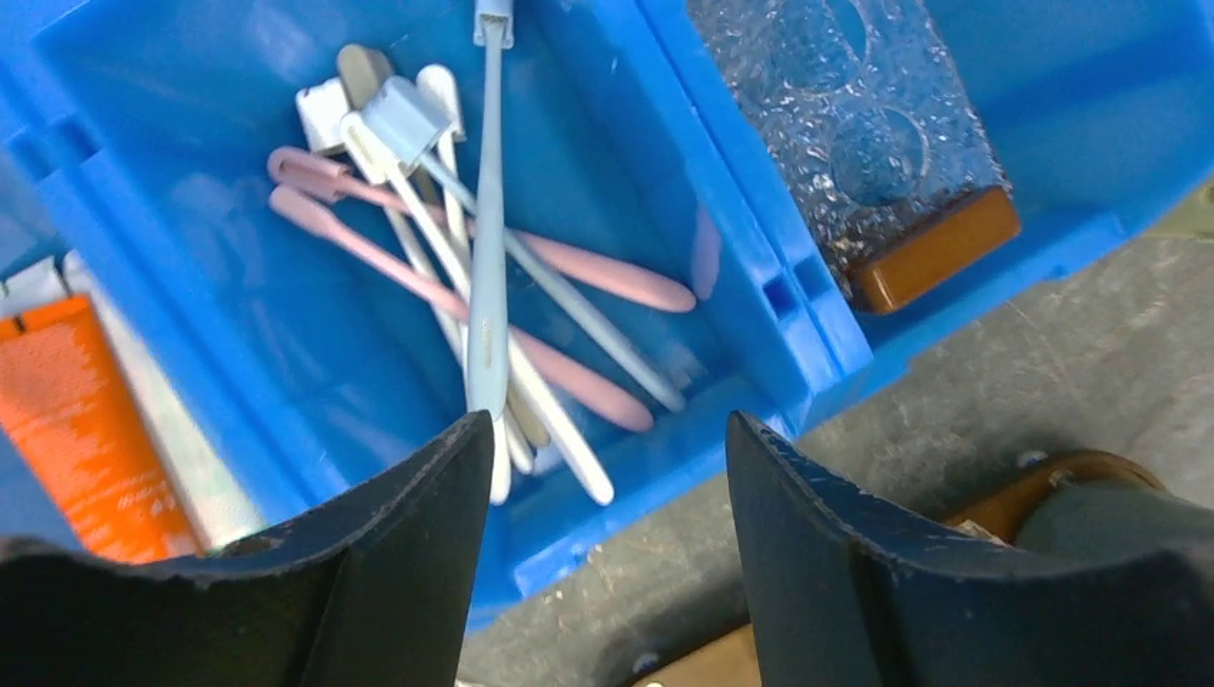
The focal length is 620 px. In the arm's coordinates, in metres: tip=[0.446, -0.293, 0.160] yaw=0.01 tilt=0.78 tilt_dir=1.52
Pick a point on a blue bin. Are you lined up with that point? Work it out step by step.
Blue bin: pixel (149, 86)
Where the gripper would land if it went straight down: (595, 356)
Offset right in the picture ~ -0.140 m
Offset up in the picture ~ 0.095 m
Picture right, in the arm's axes = (cos(yaw), sin(yaw)) = (cos(0.01), sin(0.01)) = (1.000, 0.010)
Picture up, in the arm's axes = (-sin(yaw), cos(yaw)) = (-0.010, 1.000)
Move = offset right * picture right + offset up * picture up = -0.140 * (1.000, 0.010) + 0.095 * (-0.010, 1.000) = (-0.141, 0.094) m
New position = tip + move = (0.446, -0.293) + (-0.141, 0.094) = (0.305, -0.199) m
Length of the move = sqrt((-0.141)**2 + 0.094**2) = 0.169 m
Lined up (within 0.02 m)? 0.169 >= 0.02, so no
